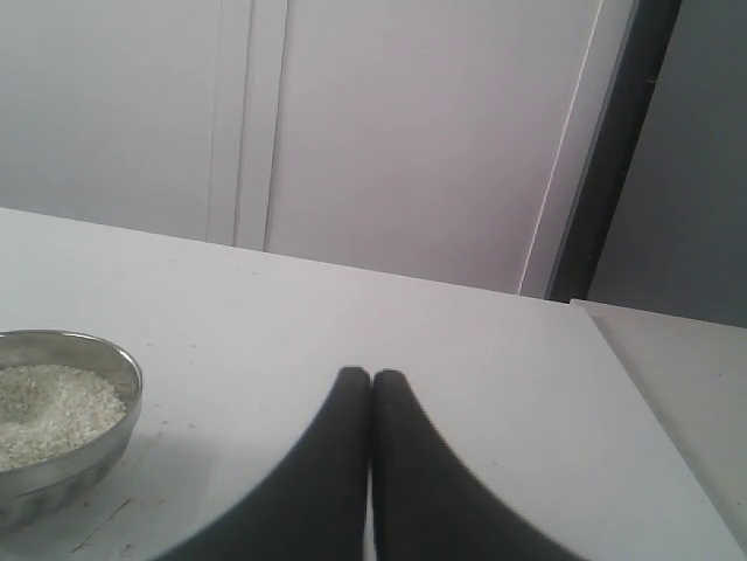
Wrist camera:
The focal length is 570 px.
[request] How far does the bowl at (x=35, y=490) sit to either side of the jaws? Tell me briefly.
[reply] Just about 178 millimeters left.
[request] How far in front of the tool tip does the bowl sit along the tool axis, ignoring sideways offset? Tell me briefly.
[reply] About 147 millimeters.
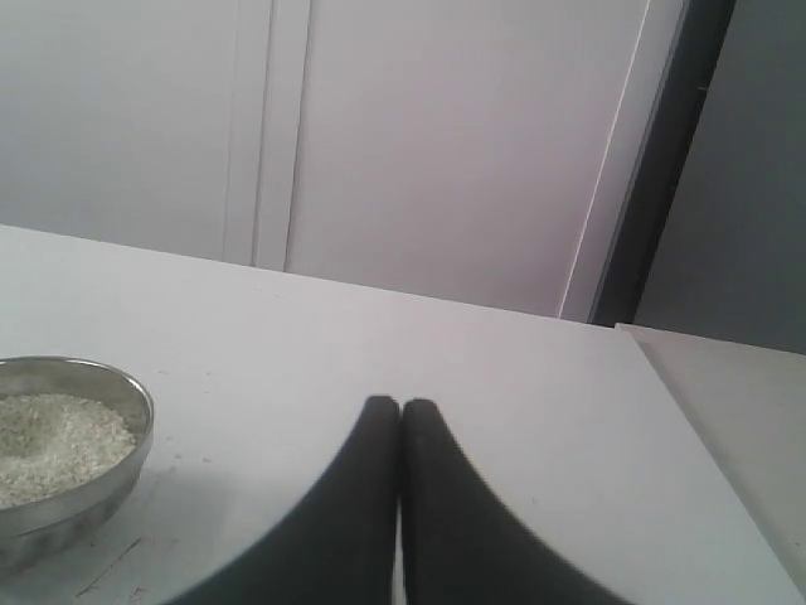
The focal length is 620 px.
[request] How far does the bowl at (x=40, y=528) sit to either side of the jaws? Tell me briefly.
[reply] Just about 176 millimeters left.
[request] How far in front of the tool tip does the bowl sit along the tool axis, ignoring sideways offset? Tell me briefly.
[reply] About 148 millimeters.
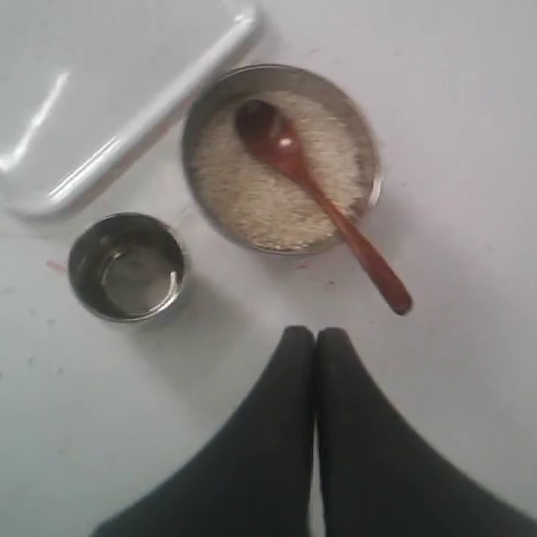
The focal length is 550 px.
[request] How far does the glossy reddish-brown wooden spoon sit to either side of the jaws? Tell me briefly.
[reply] Just about 30 millimeters left.
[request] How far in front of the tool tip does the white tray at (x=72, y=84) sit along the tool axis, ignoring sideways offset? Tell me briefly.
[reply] About 351 millimeters.
